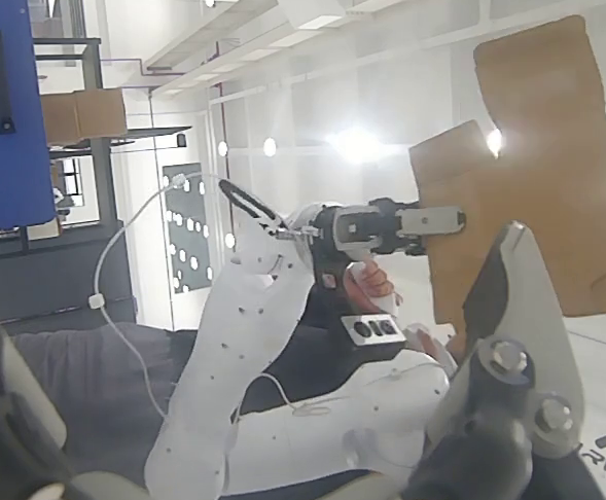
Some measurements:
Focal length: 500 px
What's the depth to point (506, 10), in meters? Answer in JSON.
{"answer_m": 5.156}
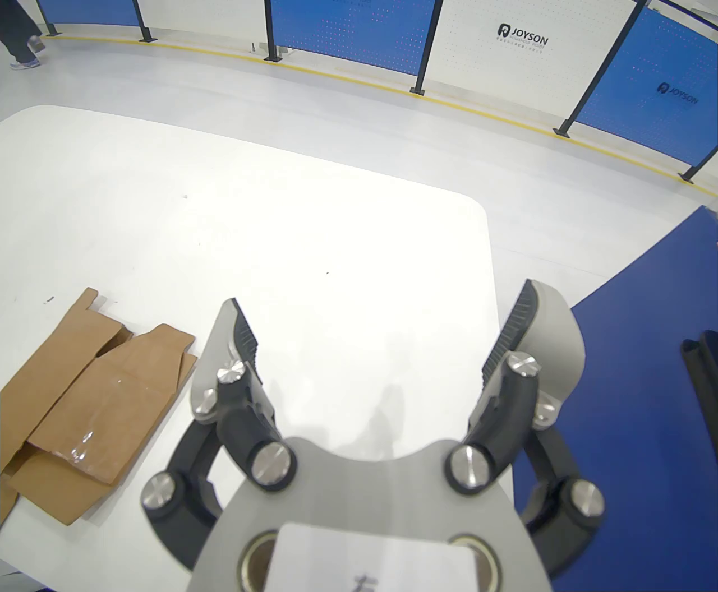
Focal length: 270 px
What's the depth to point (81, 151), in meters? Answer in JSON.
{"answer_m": 0.419}
